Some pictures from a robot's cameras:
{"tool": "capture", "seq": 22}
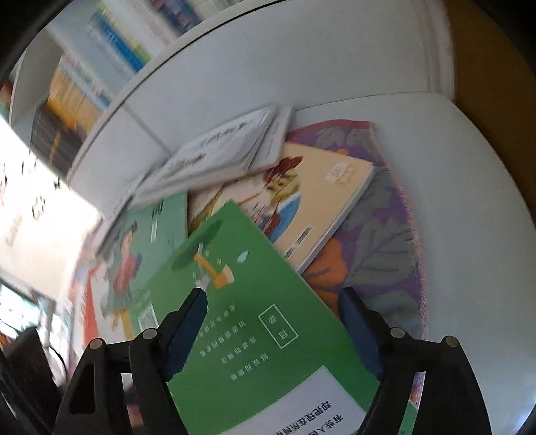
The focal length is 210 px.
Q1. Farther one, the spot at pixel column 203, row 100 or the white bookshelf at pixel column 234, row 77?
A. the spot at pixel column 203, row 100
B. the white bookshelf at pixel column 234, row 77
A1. A

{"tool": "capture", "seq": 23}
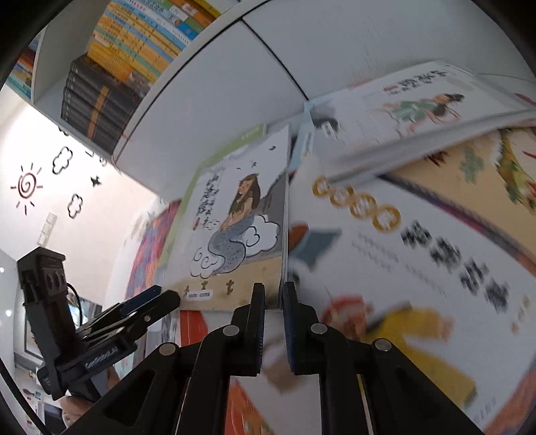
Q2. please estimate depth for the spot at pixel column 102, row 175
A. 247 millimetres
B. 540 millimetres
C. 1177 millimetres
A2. C

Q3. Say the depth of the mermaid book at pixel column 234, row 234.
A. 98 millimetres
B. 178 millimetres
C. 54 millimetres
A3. B

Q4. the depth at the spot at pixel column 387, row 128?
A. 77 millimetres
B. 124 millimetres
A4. B

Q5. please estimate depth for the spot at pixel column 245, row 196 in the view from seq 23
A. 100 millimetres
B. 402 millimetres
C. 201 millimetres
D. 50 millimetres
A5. C

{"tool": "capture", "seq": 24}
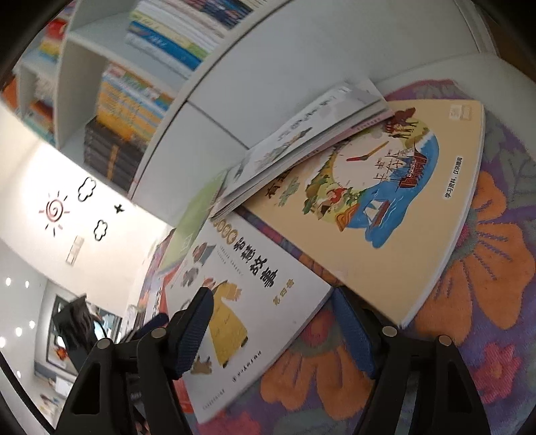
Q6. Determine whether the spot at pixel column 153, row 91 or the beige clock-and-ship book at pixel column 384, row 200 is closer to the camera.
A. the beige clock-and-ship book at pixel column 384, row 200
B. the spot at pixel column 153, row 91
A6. A

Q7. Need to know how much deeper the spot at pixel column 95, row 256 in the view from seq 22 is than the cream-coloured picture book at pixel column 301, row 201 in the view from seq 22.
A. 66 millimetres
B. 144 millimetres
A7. B

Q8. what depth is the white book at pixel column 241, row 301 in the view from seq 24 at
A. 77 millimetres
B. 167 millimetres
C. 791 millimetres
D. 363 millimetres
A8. B

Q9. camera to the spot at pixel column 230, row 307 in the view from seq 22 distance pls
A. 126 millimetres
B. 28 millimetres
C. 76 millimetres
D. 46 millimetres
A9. A

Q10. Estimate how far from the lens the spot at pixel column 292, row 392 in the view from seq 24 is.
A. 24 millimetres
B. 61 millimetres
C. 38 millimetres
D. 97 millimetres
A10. D

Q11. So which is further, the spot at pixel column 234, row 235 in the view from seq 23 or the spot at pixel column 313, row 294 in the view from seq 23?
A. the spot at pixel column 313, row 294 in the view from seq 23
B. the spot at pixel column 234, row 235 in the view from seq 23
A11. B

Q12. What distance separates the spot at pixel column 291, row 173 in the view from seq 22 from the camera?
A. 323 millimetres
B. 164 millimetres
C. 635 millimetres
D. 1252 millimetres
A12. B

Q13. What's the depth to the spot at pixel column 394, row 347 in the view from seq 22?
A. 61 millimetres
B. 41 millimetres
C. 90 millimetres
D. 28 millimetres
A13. A

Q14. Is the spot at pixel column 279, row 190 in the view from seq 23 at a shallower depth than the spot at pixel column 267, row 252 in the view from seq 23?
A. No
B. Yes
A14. A

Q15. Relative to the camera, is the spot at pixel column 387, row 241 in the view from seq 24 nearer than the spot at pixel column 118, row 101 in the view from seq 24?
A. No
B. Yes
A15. B

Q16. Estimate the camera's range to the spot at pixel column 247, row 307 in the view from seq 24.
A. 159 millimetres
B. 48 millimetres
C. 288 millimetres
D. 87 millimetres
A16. A

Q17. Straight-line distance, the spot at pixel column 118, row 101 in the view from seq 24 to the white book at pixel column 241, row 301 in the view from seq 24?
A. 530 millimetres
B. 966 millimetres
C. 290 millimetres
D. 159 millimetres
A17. A

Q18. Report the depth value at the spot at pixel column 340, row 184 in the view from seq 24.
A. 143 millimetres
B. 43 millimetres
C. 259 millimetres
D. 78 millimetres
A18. A

